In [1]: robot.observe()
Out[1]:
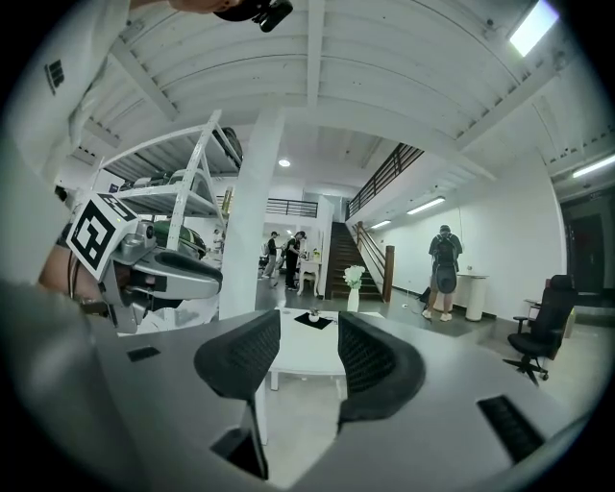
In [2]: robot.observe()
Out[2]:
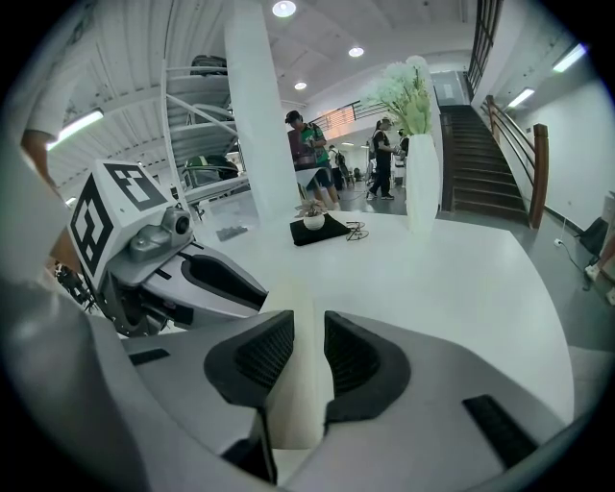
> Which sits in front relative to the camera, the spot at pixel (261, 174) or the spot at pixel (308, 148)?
spot at pixel (261, 174)
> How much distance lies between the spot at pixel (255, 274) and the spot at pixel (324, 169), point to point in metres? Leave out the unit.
1.85
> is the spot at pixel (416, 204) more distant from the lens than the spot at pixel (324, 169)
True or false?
False
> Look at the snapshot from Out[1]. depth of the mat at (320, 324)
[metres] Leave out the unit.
0.80
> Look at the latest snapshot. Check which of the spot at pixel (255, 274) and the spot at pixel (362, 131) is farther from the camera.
spot at pixel (362, 131)
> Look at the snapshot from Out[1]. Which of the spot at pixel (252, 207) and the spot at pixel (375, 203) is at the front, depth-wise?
spot at pixel (252, 207)
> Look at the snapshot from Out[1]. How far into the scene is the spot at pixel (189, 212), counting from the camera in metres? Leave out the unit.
1.10
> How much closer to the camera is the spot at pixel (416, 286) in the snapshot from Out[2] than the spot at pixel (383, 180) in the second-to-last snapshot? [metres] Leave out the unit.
3.63
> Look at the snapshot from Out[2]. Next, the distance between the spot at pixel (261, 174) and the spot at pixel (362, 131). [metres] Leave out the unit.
5.86
